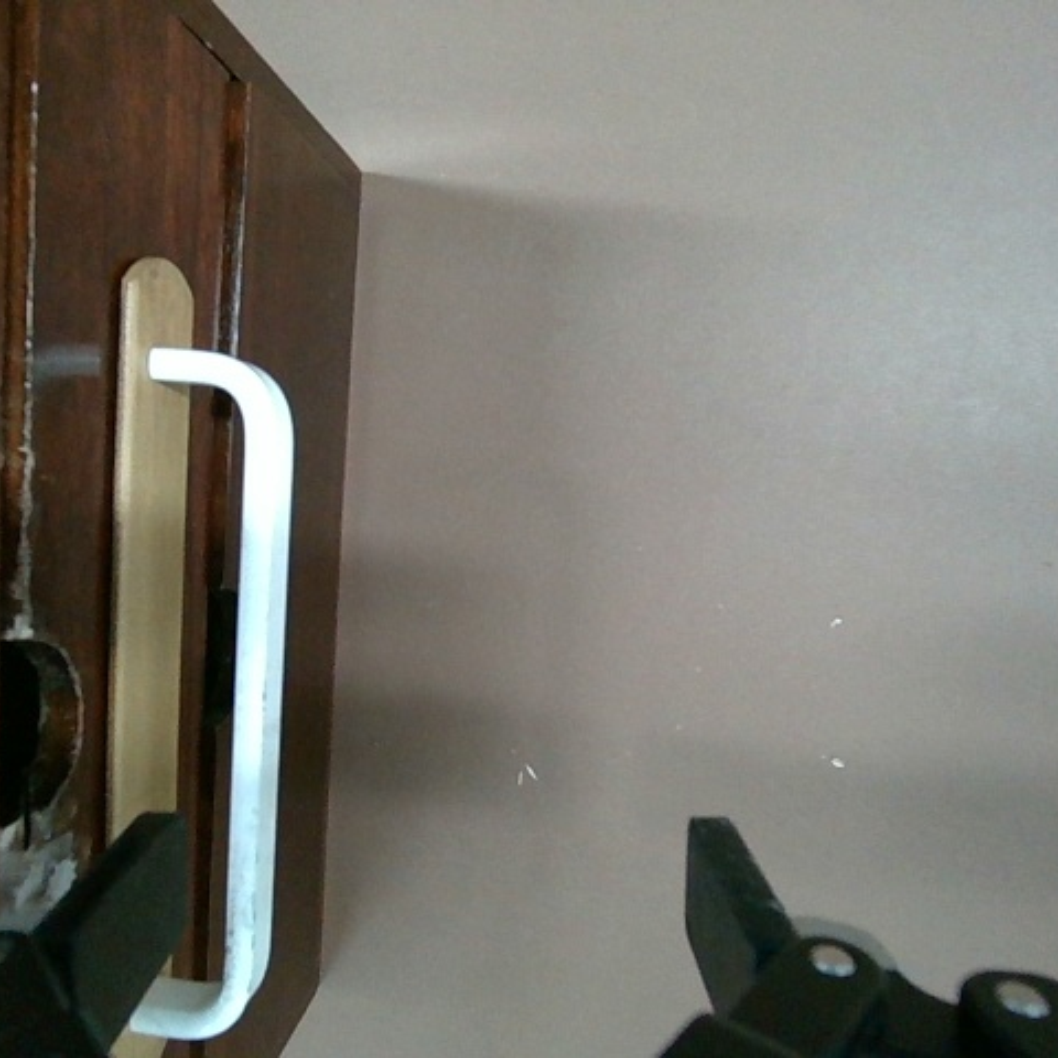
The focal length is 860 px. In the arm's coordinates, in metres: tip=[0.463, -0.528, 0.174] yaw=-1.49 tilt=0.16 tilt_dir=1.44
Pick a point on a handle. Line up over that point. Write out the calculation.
Handle: at (177, 1008)
Going straight down, the gripper lands at: (534, 668)
Offset right in the picture ≈ -0.069 m
Offset up in the picture ≈ -0.051 m
Picture right, in the arm's axes = (cos(yaw), sin(yaw)) = (cos(-1.49), sin(-1.49)) = (0.081, -0.997)
Picture up, in the arm's axes = (-sin(yaw), cos(yaw)) = (0.997, 0.081)
Move = offset right × picture right + offset up × picture up = -0.069 × (0.081, -0.997) + (-0.051) × (0.997, 0.081) = (-0.056, 0.065) m
Target = tip + move = (0.463, -0.528) + (-0.056, 0.065) = (0.407, -0.463) m
Length of the move = √((-0.056)² + 0.065²) = 0.086 m
Already lined up (within 0.02 m)? 0.086 ≥ 0.02, so no
